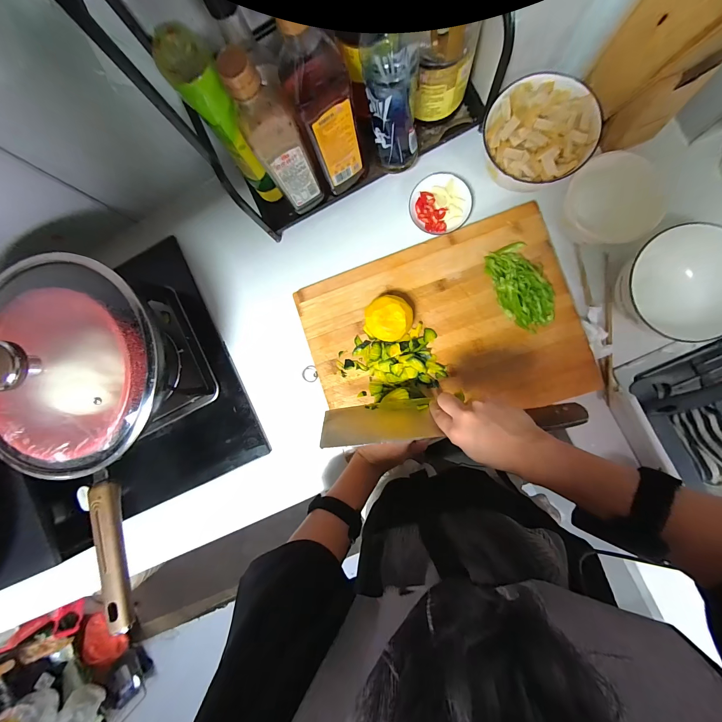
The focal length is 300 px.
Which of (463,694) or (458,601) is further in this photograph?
(458,601)

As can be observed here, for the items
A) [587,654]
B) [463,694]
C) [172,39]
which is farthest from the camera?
[172,39]

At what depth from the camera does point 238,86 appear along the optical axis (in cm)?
29.4

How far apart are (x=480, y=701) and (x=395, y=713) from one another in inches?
2.00

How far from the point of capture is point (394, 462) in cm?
45.0

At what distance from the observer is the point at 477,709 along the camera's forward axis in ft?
0.58

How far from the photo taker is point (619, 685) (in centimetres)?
18.7

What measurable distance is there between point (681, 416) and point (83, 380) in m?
0.95

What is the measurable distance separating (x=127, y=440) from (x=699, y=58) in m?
0.82

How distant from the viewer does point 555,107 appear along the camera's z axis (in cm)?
40.0

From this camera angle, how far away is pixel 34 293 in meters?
0.40

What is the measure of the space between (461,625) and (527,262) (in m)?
0.46

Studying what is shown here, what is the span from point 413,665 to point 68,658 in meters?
1.72

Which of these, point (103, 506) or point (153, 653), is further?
point (153, 653)

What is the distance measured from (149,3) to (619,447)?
835mm

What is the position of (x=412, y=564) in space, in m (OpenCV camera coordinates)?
(0.060, 0.237, 0.353)

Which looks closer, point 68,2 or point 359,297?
point 68,2

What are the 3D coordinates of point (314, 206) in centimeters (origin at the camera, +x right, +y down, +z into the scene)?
(-7.8, -26.0, 51.1)

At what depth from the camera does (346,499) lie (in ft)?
1.35

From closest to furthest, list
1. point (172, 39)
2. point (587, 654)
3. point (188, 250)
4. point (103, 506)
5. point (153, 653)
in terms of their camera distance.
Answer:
point (587, 654), point (172, 39), point (103, 506), point (188, 250), point (153, 653)

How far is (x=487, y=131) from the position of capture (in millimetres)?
441

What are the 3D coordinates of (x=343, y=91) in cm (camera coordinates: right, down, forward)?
(-2.1, -31.6, 35.6)

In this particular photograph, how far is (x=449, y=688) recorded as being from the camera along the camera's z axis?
0.19 metres
